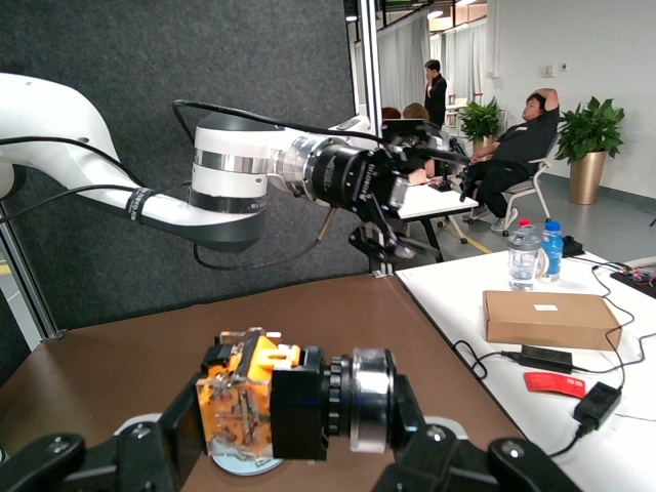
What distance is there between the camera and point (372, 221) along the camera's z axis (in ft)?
1.54

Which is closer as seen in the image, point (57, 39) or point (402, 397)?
point (402, 397)

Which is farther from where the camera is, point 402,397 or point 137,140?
point 137,140

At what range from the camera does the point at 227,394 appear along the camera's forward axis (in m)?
0.13

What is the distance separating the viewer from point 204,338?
46.74 inches

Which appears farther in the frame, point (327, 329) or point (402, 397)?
point (327, 329)

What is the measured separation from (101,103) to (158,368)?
2.666 feet

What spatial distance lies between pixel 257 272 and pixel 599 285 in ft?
3.65

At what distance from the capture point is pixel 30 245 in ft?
4.20

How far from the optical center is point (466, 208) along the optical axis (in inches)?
84.76

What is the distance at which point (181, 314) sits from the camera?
1.35 meters

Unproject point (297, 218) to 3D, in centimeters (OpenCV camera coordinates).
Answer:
(-11.5, -10.2, 139.4)

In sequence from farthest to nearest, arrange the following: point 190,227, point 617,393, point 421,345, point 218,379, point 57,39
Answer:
point 57,39
point 421,345
point 617,393
point 190,227
point 218,379

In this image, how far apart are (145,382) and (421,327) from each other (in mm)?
755

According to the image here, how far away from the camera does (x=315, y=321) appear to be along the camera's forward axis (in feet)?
3.97

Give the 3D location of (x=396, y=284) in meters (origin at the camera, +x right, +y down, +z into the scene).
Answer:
(0.226, 0.126, 1.373)

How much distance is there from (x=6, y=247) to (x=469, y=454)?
1482mm

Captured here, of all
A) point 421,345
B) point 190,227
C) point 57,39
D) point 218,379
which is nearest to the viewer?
point 218,379

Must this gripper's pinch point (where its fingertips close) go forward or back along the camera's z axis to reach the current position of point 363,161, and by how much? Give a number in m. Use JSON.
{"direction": "forward", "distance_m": 0.283}

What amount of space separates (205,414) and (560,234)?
1334 millimetres

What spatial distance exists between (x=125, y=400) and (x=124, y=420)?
0.241 feet

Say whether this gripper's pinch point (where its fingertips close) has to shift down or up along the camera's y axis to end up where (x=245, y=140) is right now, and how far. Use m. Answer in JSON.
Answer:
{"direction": "up", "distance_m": 0.183}

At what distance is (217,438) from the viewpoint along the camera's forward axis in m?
0.13

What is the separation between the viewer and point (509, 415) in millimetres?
801

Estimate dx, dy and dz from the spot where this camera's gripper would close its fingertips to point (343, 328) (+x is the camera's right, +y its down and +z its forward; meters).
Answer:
(0.049, 0.175, 0.992)

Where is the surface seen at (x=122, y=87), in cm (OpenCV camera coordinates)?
(-63.2, -48.7, 119.4)

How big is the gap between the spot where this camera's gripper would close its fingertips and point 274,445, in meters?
0.04
